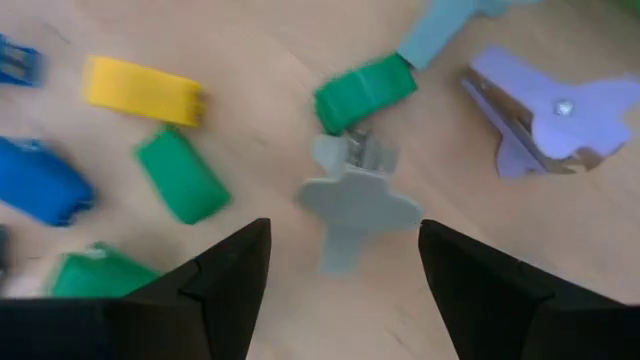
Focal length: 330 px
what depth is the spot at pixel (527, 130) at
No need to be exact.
11 cm
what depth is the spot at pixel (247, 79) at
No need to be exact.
14 cm
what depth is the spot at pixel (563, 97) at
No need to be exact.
10 cm
